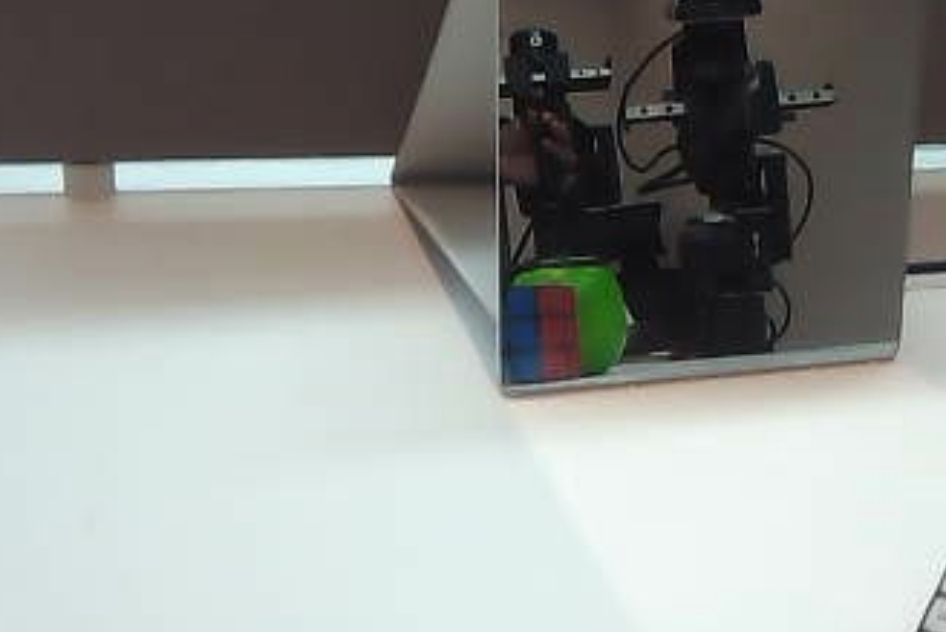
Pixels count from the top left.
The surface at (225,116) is 5 centimetres above the table.
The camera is 29 centimetres above the table.
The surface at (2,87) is 6 centimetres above the table.
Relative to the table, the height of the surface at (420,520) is 0 centimetres.
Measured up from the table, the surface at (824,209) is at 7 centimetres.
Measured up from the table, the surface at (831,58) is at 13 centimetres.
